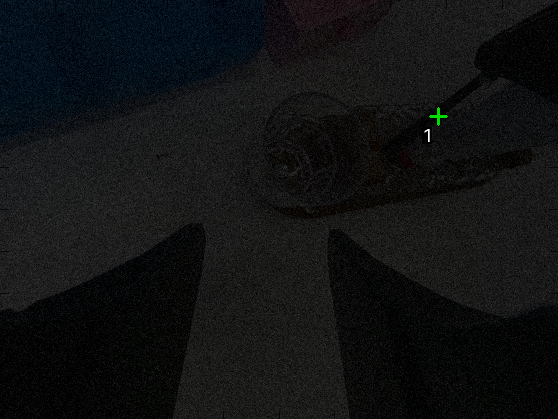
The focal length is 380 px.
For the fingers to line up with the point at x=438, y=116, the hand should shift 11.9 centimetres right.
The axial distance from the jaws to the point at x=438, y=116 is 13.5 centimetres.
